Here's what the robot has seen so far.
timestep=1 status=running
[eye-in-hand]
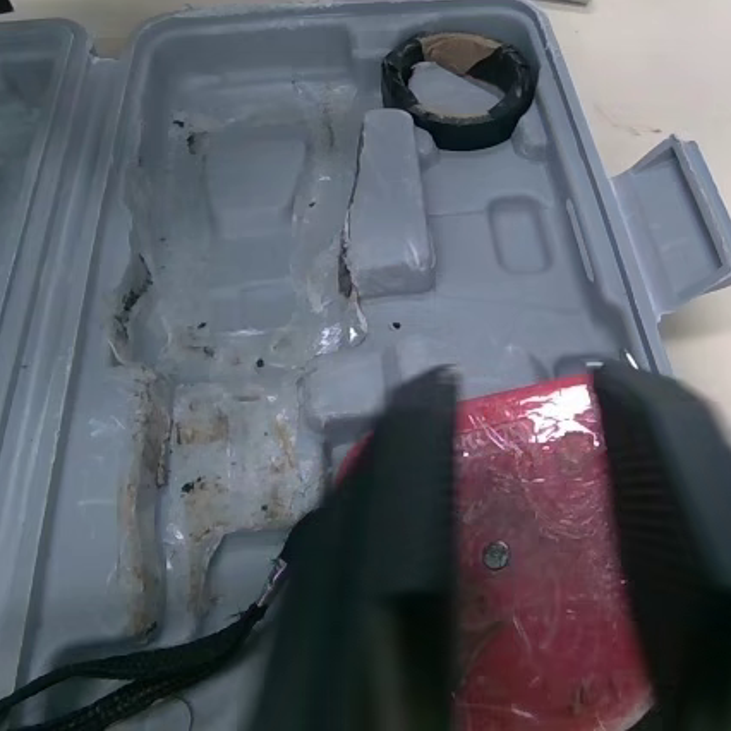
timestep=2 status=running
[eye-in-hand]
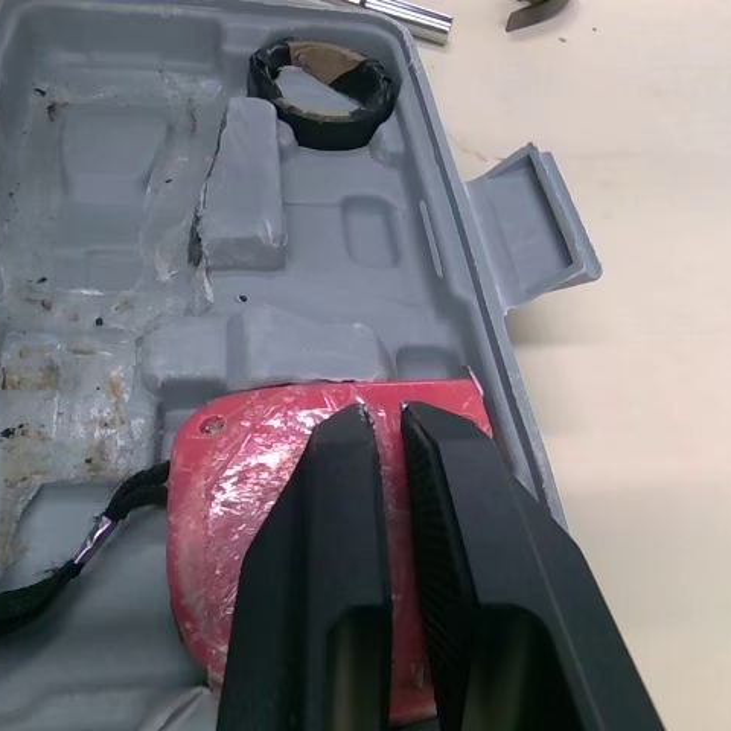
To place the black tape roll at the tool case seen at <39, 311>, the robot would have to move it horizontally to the left in the image.
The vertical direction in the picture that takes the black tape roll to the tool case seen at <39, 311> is down.
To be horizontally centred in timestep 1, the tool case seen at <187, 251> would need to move right.
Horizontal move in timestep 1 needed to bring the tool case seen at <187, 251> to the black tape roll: right.
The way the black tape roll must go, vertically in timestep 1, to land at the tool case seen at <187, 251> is down.
